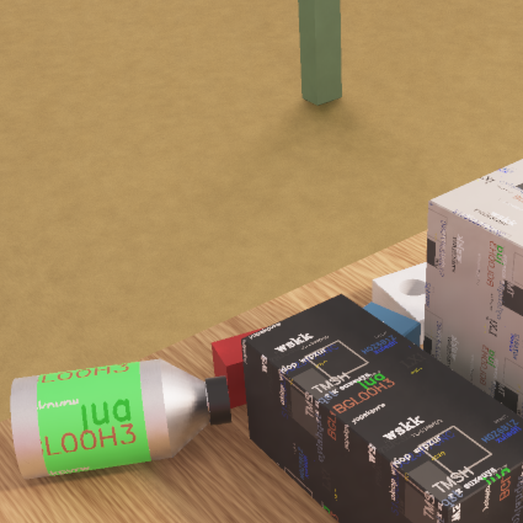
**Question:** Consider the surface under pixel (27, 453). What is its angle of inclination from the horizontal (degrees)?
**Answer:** Roughly 80°.

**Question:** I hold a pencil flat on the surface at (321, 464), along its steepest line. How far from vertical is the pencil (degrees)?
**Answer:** Roughly 0°.

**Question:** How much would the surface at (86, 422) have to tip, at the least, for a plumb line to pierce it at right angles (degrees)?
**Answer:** Roughly 54°.

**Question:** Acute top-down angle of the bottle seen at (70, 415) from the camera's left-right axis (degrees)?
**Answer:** Roughly 8°.

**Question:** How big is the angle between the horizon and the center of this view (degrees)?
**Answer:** Roughly 32°.

